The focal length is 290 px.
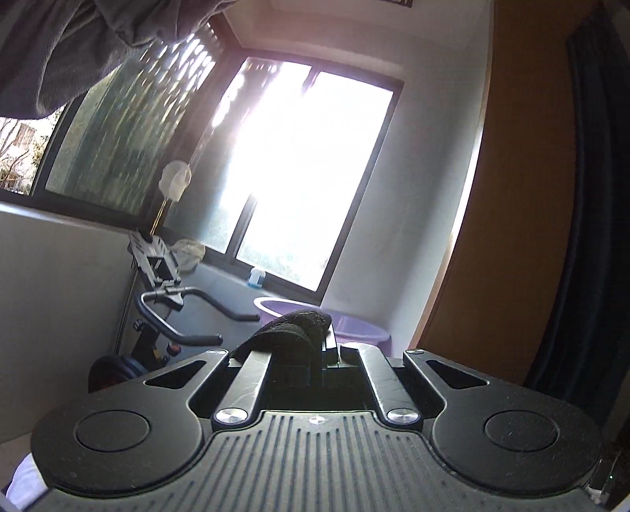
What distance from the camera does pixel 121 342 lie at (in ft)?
4.349

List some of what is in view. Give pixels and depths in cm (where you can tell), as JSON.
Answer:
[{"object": "black garment", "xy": [293, 329]}, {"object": "exercise bike", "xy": [156, 321], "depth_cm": 73.1}, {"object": "purple basin", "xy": [354, 323], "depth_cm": 121.3}, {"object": "bright window", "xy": [299, 173]}]

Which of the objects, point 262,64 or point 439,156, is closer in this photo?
point 439,156

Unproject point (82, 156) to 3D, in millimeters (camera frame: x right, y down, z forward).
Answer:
(-1135, -504, 1019)

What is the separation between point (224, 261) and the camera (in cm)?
155.6

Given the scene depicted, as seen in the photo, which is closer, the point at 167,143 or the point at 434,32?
the point at 434,32

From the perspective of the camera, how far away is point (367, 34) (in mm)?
1409

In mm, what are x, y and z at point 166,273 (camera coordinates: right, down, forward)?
(-600, 56, 1072)

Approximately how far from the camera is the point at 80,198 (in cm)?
109.6

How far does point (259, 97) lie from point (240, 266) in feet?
3.620

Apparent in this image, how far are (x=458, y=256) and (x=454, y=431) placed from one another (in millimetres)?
648

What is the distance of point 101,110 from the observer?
40.21 inches

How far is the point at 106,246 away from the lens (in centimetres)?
114.6

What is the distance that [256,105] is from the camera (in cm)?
168.1

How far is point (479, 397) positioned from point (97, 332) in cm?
161.8

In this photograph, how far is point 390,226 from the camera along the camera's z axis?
1.319 m

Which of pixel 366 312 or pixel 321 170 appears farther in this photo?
pixel 321 170

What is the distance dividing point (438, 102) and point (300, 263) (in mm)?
1173
